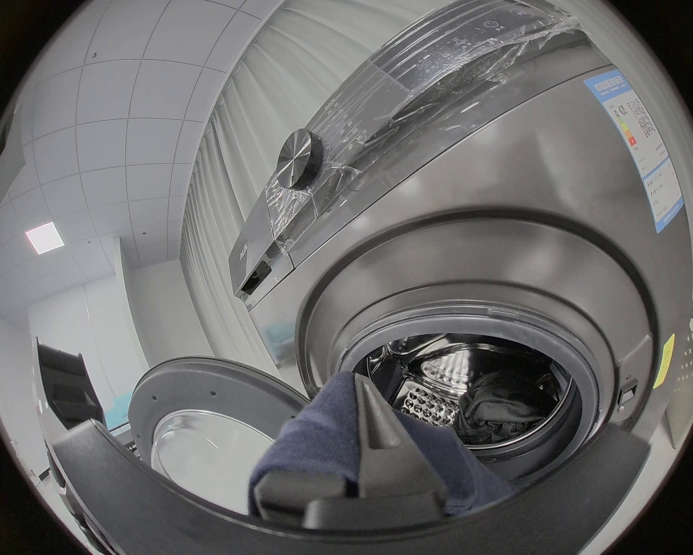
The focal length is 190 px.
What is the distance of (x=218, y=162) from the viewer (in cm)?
131.2

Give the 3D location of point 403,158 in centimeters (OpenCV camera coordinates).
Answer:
(3.9, -8.2, 11.4)

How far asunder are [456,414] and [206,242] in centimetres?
246.0

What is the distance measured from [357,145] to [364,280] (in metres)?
0.115

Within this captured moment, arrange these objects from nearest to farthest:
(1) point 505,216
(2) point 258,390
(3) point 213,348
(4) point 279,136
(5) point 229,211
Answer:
(1) point 505,216 < (2) point 258,390 < (4) point 279,136 < (5) point 229,211 < (3) point 213,348

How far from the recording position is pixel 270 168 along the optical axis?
90.1cm

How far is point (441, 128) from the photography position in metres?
0.093

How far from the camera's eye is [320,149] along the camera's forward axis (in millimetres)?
143

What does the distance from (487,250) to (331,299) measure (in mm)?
153

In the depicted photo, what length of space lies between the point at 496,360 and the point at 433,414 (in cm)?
20.7

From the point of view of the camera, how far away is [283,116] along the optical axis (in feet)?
2.580

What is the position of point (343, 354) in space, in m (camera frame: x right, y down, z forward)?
(-0.004, 0.090, 0.207)

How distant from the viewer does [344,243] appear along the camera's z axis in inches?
6.44

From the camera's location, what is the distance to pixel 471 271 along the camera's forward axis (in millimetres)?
118

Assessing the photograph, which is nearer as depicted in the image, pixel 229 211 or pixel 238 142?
pixel 238 142

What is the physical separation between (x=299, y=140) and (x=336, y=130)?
0.120 feet

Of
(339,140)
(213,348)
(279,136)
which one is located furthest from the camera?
(213,348)

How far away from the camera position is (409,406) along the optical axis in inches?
16.69

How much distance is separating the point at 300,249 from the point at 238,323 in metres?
1.903

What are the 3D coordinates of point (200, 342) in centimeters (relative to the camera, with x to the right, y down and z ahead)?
(-263.1, 117.6, 270.4)

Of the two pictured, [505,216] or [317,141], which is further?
[317,141]

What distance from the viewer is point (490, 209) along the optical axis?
95mm

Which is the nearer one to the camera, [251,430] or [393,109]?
[393,109]
